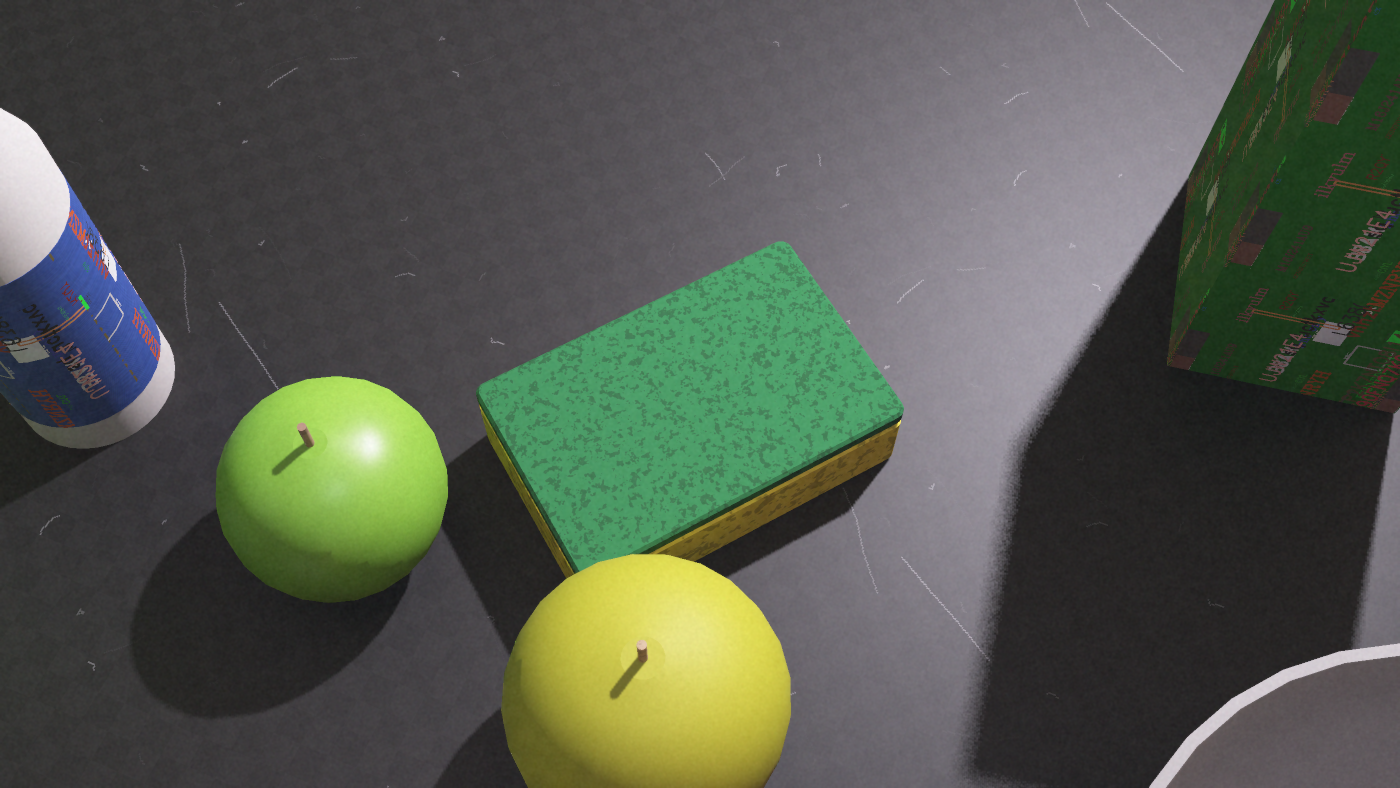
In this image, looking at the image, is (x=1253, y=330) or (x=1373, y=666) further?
(x=1253, y=330)

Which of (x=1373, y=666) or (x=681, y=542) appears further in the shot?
(x=681, y=542)

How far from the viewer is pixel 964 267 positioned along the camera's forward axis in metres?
0.51

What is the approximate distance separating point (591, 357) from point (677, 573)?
9.1cm

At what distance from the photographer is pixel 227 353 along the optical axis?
492 millimetres

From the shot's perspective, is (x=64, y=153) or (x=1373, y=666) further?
(x=64, y=153)

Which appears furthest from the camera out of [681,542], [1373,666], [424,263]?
[424,263]

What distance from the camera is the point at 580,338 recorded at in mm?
458

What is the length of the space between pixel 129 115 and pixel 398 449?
20.5cm

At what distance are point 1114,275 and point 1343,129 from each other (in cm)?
13.5

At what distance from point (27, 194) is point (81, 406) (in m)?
0.09

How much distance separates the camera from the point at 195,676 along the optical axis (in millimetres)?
441

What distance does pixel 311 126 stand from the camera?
0.54 m

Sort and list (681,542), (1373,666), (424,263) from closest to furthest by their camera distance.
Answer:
(1373,666) → (681,542) → (424,263)

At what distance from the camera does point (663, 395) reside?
0.45 m

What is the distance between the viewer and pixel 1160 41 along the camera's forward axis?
554mm

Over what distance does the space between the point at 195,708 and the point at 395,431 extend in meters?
0.10

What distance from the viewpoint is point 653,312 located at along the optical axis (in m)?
0.46

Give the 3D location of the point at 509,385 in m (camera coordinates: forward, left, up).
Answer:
(0.450, 0.057, 0.003)

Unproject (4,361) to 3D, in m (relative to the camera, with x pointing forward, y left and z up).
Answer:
(0.425, 0.197, 0.009)

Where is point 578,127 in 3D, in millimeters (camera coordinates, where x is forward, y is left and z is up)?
(535, 43, 95)

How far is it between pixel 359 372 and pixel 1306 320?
295 mm

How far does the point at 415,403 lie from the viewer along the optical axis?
483 mm
